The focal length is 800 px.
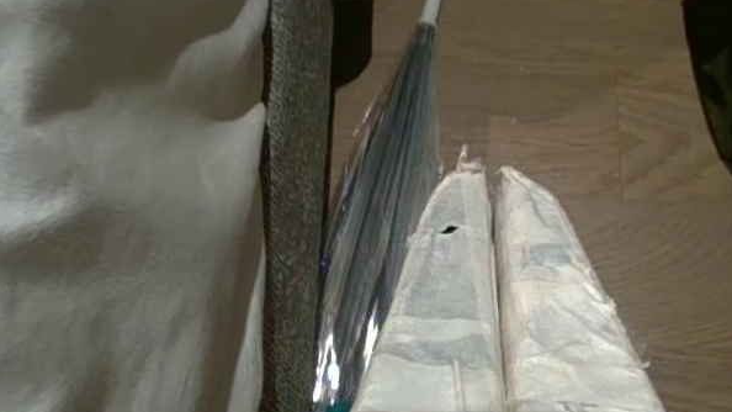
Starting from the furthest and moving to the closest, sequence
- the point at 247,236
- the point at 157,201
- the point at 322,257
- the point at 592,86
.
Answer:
the point at 592,86 > the point at 322,257 > the point at 247,236 > the point at 157,201

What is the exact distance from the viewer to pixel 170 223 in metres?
0.231

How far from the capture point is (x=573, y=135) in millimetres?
720

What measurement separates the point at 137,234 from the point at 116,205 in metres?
0.013

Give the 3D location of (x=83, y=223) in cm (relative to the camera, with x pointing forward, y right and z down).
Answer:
(18.4, -6.4, 0.4)

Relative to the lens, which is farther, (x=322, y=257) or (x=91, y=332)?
(x=322, y=257)

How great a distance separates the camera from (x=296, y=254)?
484mm

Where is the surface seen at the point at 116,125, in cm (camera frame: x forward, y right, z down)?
(21.0, -6.4, -2.1)

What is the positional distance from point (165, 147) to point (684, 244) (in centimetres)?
55.5

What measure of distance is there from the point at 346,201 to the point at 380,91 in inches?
4.79

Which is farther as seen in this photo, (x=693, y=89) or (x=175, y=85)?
(x=693, y=89)

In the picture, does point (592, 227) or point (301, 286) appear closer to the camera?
point (301, 286)

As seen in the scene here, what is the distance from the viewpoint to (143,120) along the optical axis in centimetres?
23.0

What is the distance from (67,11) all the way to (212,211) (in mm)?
94

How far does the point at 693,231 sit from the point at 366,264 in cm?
28.9

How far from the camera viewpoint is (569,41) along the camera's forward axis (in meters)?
0.751

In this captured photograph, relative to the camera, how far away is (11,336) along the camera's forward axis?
162 mm

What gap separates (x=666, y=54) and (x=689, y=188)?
0.134m

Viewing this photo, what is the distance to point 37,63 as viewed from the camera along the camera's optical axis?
0.176 metres

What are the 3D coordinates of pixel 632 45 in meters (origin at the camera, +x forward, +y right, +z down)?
(0.745, 0.254, -0.152)

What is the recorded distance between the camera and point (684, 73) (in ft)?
2.404

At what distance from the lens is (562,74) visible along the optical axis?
2.428 feet

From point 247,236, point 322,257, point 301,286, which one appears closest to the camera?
point 247,236
